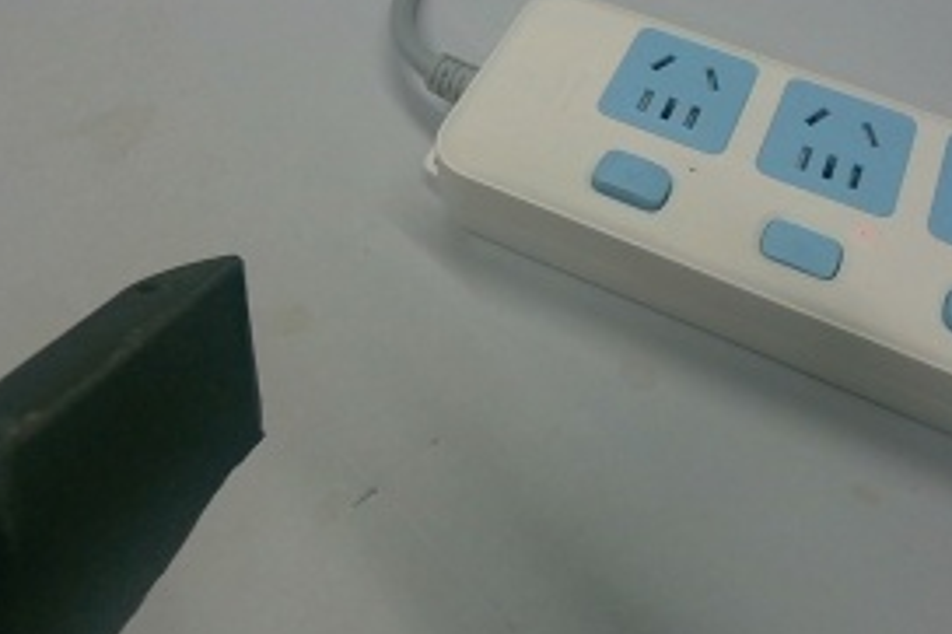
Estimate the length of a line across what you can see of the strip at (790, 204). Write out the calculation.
Actual size ≈ 7.3 cm
Endpoints: (736, 336), (841, 84)
Apparent size = √((841 - 736)² + (336 - 84)²) = 273 px
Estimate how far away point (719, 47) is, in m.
0.209
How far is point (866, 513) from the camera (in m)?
0.173
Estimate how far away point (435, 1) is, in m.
0.256
